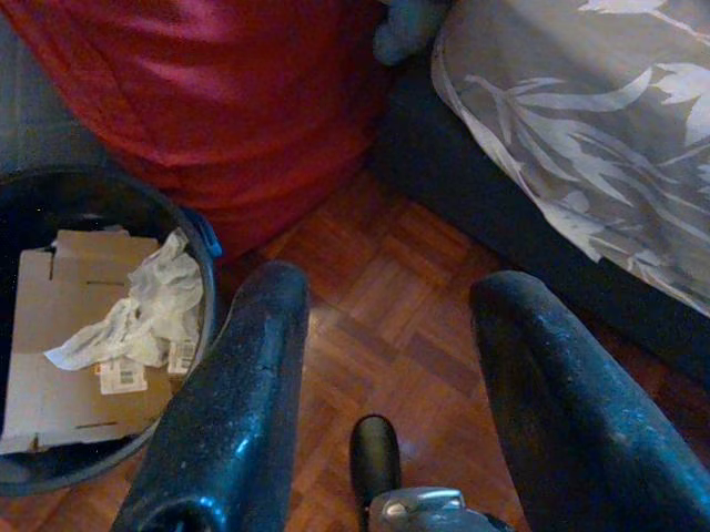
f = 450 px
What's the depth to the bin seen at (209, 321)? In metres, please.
Approximately 0.423 metres.

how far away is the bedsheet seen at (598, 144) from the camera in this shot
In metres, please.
0.426 metres from the camera.

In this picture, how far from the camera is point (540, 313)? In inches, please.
About 3.0 inches.

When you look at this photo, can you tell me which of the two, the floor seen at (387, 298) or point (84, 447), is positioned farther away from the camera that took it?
That's the floor seen at (387, 298).

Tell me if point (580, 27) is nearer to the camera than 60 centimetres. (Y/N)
Y

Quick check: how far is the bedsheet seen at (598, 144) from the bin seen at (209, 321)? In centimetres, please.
Approximately 41.0 centimetres.

